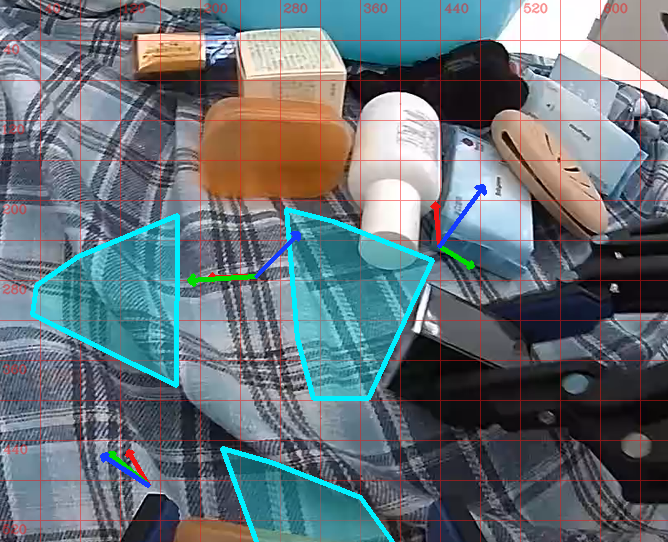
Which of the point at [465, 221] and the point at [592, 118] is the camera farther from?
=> The point at [592, 118]
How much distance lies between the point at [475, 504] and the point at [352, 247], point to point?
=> About 11.2 cm
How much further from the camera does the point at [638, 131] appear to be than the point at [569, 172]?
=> About 7.5 cm
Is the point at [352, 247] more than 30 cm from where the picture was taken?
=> No
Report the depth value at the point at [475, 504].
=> About 14.9 cm
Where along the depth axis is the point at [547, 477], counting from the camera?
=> About 15.9 cm
